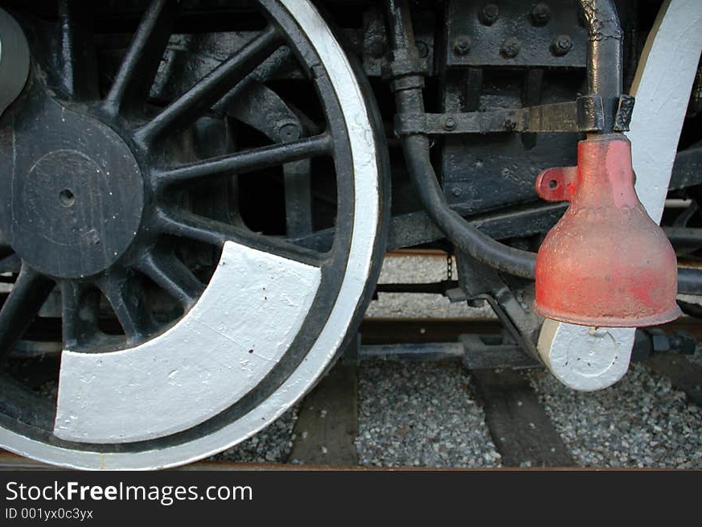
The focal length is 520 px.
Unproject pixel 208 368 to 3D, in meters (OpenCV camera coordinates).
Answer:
(-0.37, 0.28, 1.37)

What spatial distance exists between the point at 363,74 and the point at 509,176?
54 cm

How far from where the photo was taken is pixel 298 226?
1635mm

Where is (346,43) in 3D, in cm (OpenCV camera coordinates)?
(-1, -64, 153)

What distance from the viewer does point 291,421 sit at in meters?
2.07

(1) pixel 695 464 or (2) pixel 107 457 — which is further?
(1) pixel 695 464

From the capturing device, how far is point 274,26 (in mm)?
1330

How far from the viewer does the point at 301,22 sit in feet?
4.22

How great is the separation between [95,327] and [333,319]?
75cm

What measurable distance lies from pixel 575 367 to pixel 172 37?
1548 mm

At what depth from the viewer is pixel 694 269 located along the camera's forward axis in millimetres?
1391

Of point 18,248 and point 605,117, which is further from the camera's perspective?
point 18,248

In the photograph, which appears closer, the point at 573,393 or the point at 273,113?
the point at 273,113

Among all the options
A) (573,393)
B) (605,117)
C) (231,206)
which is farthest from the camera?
(573,393)

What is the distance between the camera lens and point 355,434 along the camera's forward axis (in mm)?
1958

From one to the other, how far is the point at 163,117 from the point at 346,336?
758mm

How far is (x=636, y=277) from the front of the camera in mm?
891

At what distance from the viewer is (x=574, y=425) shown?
2.03 meters

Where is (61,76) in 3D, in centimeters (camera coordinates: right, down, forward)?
(-79, -51, 143)

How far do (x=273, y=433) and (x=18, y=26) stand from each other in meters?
1.53

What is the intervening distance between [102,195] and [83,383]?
1.64ft

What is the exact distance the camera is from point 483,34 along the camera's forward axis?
1426 mm

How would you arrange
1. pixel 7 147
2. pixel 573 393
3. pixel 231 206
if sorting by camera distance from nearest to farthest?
pixel 7 147
pixel 231 206
pixel 573 393
